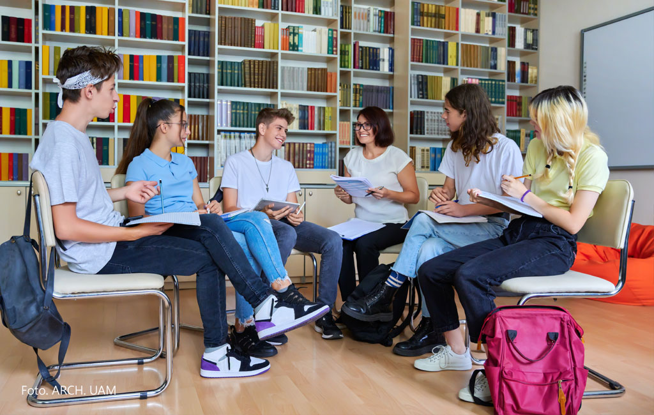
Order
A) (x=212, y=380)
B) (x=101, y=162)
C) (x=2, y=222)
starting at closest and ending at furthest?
(x=212, y=380), (x=2, y=222), (x=101, y=162)

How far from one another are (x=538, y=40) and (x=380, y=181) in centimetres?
325

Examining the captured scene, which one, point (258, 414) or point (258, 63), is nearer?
point (258, 414)

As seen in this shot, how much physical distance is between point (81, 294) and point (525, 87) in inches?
188

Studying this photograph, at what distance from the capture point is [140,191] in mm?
1927

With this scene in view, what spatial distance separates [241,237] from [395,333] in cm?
85

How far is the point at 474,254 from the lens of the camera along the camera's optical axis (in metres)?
1.99

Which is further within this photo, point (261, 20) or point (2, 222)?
point (261, 20)

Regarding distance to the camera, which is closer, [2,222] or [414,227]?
[414,227]

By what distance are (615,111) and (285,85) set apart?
8.81 ft

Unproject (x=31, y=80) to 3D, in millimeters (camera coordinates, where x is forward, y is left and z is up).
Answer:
(3887, 2166, 930)

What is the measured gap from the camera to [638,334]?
8.65 feet

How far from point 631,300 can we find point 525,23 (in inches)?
122

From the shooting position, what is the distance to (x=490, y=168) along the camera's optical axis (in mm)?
2357

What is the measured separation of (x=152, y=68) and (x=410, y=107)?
2347 mm

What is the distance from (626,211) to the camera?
179 cm

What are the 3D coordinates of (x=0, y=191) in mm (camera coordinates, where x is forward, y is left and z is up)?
(3414, 2104, 101)

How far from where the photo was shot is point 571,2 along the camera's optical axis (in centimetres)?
479

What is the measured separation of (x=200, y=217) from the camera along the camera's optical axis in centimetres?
202

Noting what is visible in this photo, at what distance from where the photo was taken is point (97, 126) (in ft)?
13.6

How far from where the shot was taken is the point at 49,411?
1.68 meters

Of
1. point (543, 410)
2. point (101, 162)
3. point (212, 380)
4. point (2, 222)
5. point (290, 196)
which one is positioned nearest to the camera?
point (543, 410)

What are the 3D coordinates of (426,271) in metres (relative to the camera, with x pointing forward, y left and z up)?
(1.99, -0.37, -0.24)
